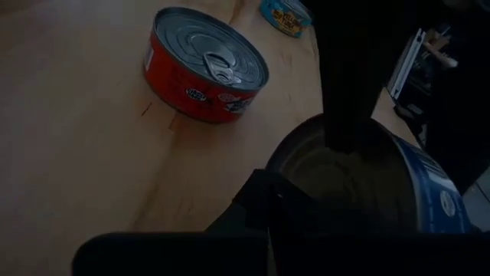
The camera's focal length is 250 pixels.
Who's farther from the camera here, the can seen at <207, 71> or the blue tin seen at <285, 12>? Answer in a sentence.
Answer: Seen from the camera, of the can seen at <207, 71> and the blue tin seen at <285, 12> the further one is the blue tin.
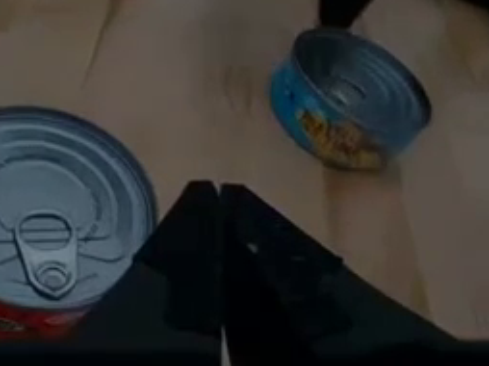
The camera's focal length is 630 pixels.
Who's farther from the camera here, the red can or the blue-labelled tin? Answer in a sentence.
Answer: Seen from the camera, of the red can and the blue-labelled tin the further one is the blue-labelled tin.
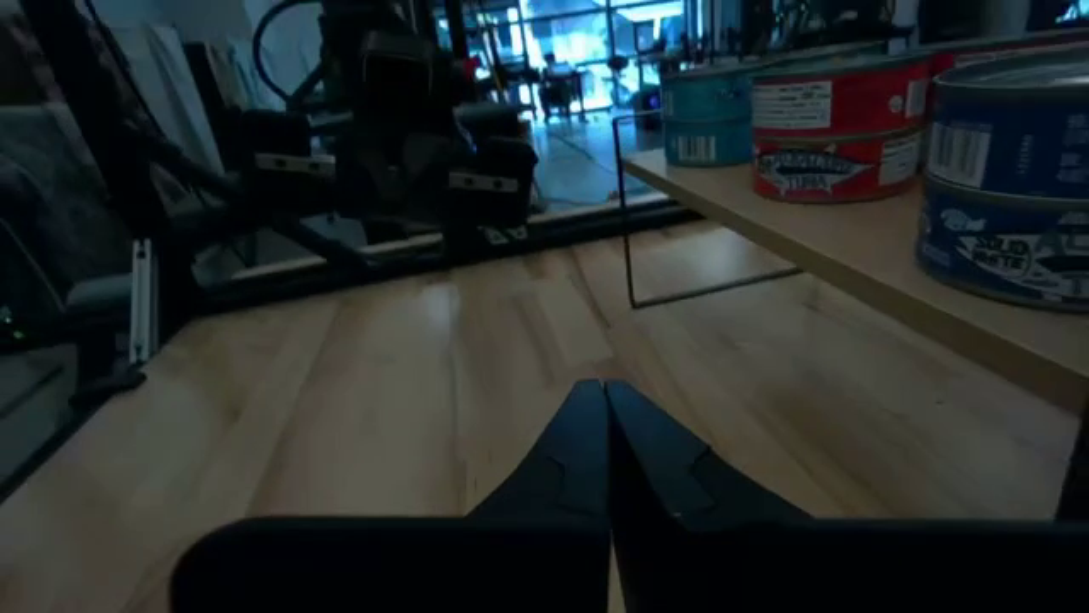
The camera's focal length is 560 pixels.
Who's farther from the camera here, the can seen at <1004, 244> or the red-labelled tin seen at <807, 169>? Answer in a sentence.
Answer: Seen from the camera, of the can seen at <1004, 244> and the red-labelled tin seen at <807, 169> the further one is the red-labelled tin.
